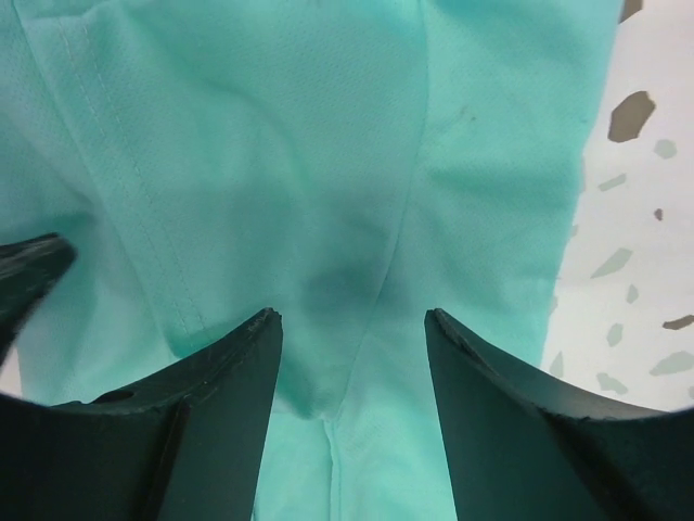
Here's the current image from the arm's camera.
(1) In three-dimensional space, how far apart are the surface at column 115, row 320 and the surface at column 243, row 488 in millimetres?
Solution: 106
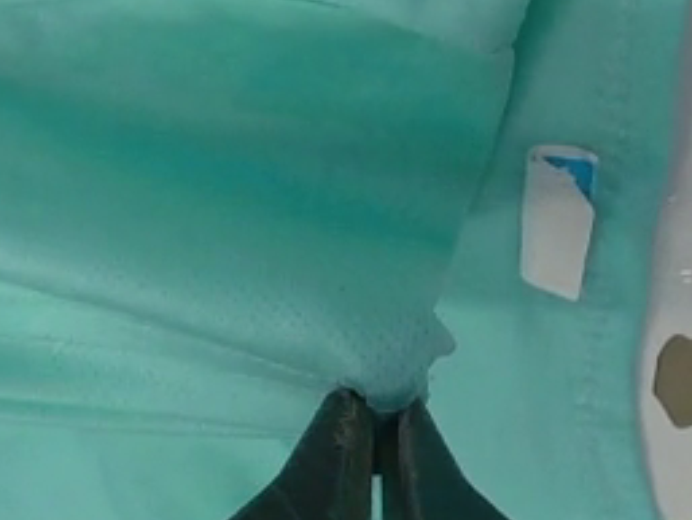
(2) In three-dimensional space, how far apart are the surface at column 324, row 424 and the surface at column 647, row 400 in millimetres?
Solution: 104
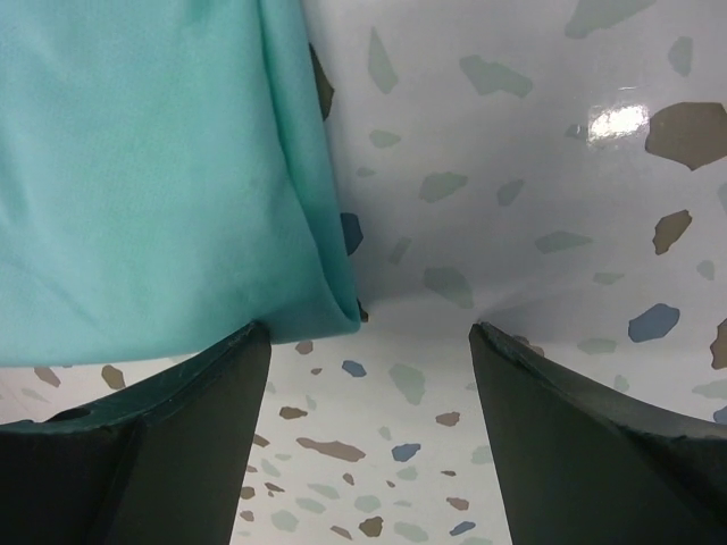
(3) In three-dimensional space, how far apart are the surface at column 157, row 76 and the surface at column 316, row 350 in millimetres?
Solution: 104
